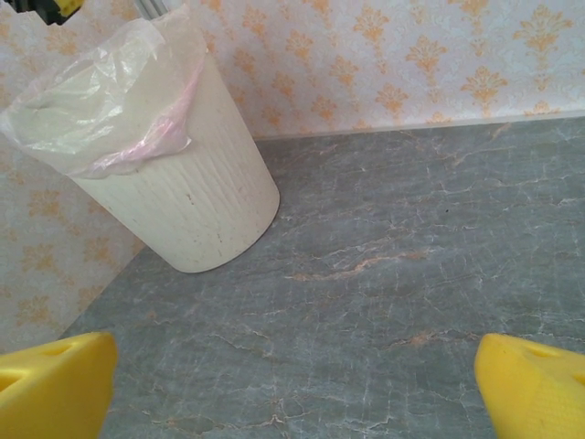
* **estimated depth of the spot at pixel <556, 28>:** 16.7 inches
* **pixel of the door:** Not visible
* **the spot at pixel <550, 29> camera depth:** 16.8 inches
* **bin (x, y):** <184, 206>
